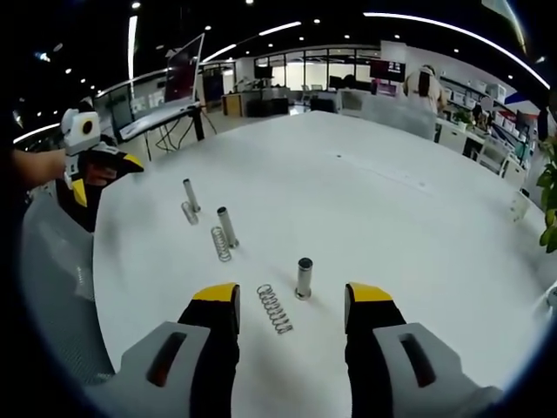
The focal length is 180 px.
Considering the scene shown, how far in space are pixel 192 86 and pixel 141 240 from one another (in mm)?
464

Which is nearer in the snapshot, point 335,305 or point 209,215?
point 335,305

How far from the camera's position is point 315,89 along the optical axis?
15.872 feet

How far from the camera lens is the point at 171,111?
1.436 ft

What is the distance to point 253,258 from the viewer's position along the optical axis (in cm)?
21.3

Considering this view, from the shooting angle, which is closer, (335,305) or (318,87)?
(335,305)

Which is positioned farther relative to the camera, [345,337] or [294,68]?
[294,68]

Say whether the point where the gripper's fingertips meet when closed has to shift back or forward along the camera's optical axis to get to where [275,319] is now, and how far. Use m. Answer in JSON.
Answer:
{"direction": "forward", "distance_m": 0.027}

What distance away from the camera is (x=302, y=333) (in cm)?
14.0

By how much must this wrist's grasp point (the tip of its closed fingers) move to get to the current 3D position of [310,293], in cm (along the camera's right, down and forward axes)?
(2.1, 3.0, 4.8)

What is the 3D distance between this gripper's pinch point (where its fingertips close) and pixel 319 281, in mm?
71

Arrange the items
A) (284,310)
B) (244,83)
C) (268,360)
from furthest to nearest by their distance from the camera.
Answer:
1. (244,83)
2. (284,310)
3. (268,360)

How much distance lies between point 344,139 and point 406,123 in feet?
1.971

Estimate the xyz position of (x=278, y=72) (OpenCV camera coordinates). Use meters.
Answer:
(-0.256, -4.347, 4.969)

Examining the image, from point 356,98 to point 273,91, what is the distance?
11.502 ft

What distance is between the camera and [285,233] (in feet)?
0.801

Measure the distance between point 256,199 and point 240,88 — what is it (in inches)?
227.50

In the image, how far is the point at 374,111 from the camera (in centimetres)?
91.7

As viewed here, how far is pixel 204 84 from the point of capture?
4616mm

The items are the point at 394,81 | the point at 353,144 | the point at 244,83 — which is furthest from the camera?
the point at 244,83

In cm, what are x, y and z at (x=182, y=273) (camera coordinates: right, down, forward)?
(-12.7, 8.4, 19.1)

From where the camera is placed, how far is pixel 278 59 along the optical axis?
4.728m

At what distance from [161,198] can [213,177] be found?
0.126m

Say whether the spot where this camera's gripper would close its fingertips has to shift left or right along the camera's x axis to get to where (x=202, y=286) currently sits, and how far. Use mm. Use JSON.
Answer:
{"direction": "left", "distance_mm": 98}

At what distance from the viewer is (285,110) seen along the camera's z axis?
482.1cm

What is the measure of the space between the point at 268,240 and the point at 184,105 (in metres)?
0.523

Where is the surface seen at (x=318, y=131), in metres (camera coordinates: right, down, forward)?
(0.127, -0.282, 0.662)
